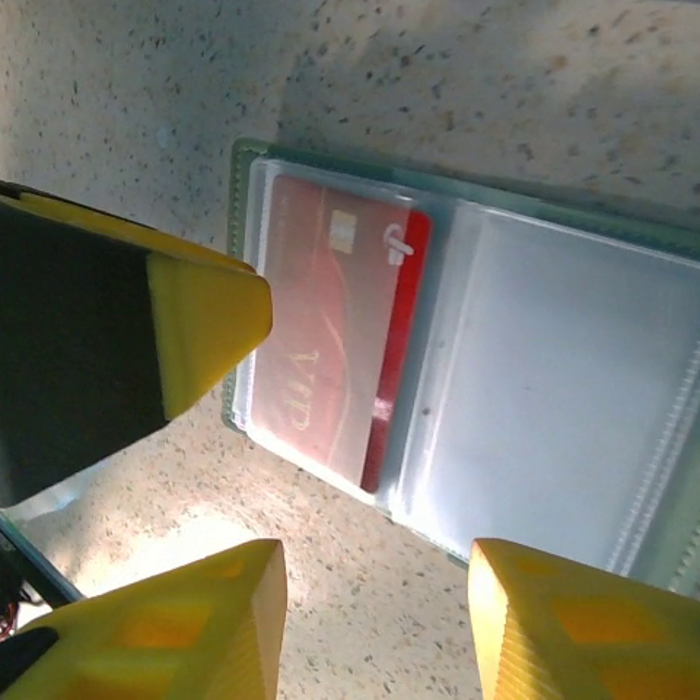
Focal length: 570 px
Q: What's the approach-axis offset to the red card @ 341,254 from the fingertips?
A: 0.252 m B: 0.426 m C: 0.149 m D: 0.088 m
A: D: 0.088 m
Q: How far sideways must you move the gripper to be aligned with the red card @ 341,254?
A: left 0.009 m
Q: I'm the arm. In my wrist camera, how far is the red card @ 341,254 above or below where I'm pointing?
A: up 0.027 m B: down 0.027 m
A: A: up 0.027 m
